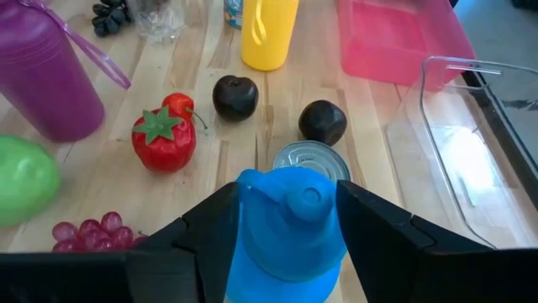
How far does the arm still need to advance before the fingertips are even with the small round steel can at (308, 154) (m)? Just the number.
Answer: 0.194
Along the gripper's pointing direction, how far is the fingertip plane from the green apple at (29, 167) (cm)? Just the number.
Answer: 11.6
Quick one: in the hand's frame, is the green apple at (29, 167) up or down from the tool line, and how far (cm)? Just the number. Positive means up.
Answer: -4.1
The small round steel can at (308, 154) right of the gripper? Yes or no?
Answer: Yes
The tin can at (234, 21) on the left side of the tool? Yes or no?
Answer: Yes
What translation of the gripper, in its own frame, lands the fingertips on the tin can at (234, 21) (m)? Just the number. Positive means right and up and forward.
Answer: [-0.069, 0.096, 0.415]
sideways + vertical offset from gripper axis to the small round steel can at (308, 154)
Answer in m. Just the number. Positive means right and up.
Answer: [0.036, -0.059]
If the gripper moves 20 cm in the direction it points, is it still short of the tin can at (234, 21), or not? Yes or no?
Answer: Yes
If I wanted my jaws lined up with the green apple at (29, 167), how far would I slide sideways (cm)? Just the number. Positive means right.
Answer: -21.6
